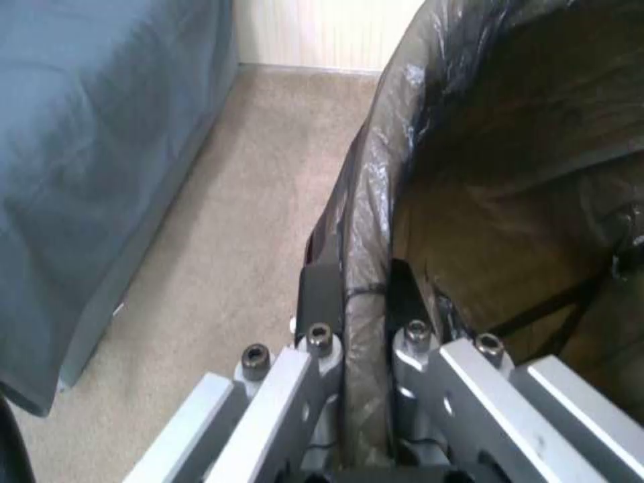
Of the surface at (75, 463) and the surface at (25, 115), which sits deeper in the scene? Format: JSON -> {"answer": "surface at (75, 463)"}
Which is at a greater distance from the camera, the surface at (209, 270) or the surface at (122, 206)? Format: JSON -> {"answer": "surface at (209, 270)"}
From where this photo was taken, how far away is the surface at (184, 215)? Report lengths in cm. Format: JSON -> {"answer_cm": 70.9}
